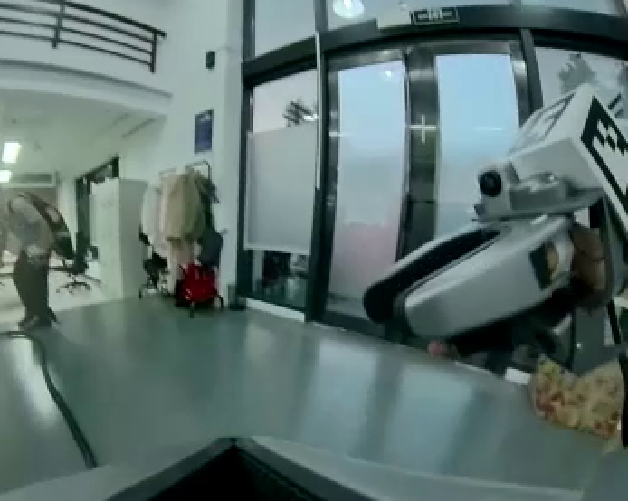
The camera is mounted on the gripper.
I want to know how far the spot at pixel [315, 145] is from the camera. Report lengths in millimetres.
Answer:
2437 millimetres
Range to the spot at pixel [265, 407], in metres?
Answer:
1.158 metres
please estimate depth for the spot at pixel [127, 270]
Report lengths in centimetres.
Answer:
299.5 centimetres
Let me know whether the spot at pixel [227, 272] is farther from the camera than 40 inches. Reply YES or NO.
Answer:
YES
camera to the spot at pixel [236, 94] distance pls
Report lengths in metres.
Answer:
2.619 metres
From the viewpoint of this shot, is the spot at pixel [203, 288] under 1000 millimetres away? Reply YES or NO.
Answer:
NO
